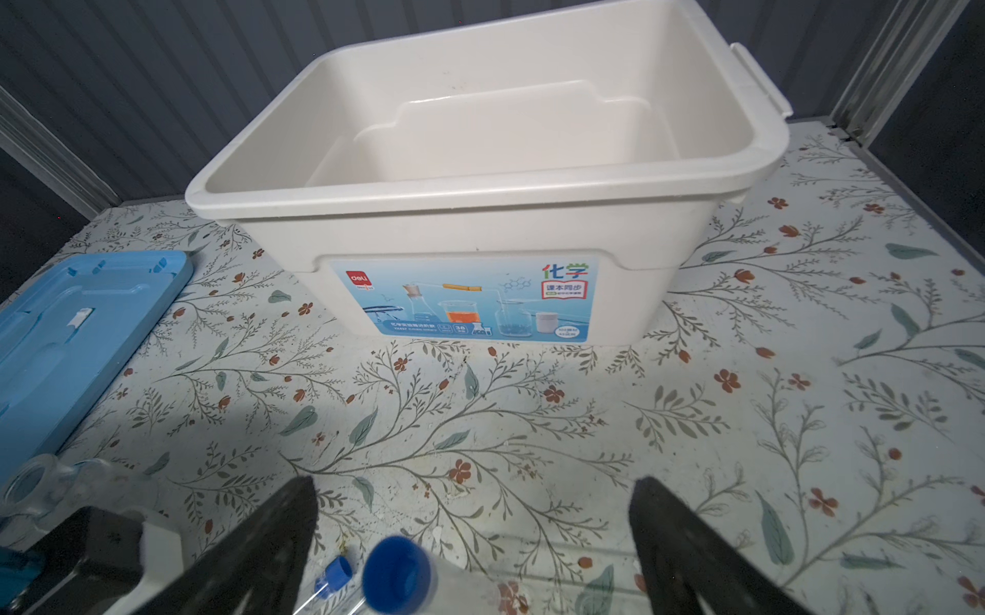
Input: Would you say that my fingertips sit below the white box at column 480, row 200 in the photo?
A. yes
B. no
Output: A
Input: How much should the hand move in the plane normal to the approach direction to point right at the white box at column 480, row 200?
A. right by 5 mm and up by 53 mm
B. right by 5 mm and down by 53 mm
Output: A
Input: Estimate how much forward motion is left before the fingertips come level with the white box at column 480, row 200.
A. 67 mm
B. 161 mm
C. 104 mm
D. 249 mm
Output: C
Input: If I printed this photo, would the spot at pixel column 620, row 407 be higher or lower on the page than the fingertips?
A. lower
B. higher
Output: B
